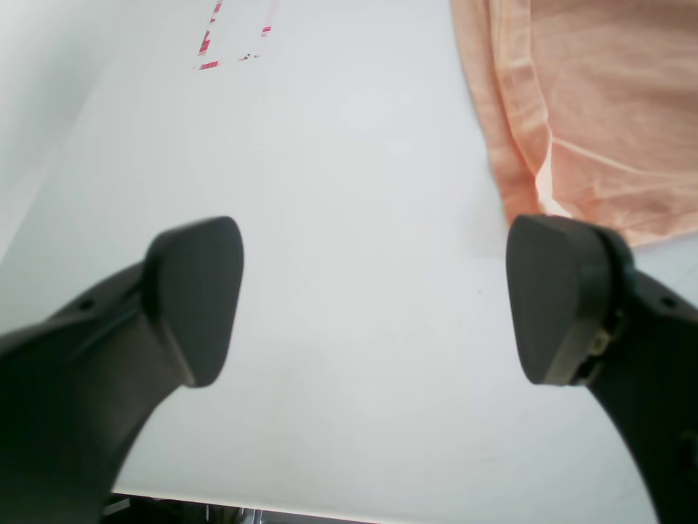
- closer to camera (pixel [691, 225] vs pixel [590, 116]): Pixel [691, 225].
- pixel [2, 324] behind pixel [396, 129] (depth): 0.067 m.
- pixel [193, 372] depth (from camera): 0.085 m.
- more distant of pixel [421, 186] / pixel [548, 188]: Pixel [421, 186].
- pixel [548, 188] to pixel [396, 129] dist: 0.118 m.
